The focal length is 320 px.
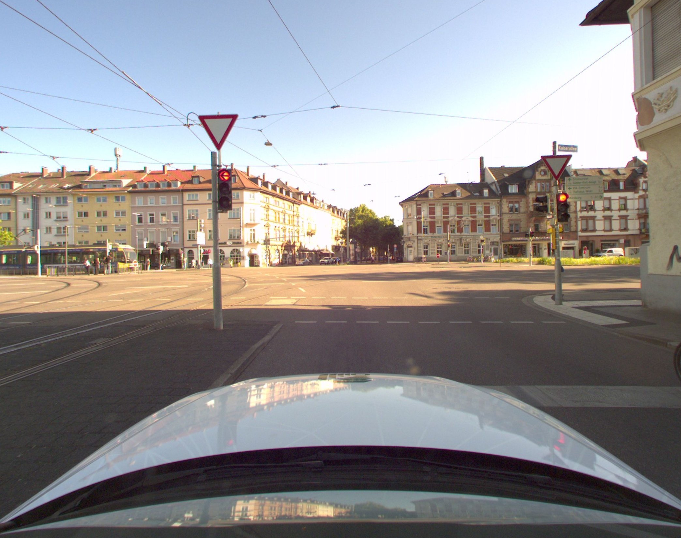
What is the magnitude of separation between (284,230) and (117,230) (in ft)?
104

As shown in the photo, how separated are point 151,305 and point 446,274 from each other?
17.3 m

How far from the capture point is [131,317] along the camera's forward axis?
787 cm

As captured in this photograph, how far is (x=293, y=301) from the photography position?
960 cm

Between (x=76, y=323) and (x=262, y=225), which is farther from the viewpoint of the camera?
(x=262, y=225)

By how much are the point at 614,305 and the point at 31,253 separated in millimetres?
51656

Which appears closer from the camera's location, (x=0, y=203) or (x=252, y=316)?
(x=252, y=316)

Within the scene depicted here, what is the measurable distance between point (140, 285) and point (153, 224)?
48.0m

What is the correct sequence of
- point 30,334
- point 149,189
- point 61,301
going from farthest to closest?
point 149,189 > point 61,301 > point 30,334

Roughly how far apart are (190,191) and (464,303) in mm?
59335

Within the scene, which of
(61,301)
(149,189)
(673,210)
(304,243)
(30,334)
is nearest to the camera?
(30,334)

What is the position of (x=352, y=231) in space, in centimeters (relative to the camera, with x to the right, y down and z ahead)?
(264, -801, 6813)

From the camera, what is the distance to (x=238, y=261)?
6172cm

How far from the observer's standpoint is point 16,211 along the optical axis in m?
58.1

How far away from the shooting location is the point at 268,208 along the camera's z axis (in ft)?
204

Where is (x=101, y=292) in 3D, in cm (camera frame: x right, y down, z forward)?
(-1032, 100, 1372)

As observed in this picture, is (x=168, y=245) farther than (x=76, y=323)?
Yes

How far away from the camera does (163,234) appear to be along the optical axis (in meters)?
58.2

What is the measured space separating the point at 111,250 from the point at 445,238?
50.0 m

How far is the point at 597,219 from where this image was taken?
186ft

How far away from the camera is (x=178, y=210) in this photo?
57.7 m

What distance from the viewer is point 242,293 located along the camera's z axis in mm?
12134

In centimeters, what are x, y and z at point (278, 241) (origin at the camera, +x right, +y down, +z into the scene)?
(-1314, -566, 6630)
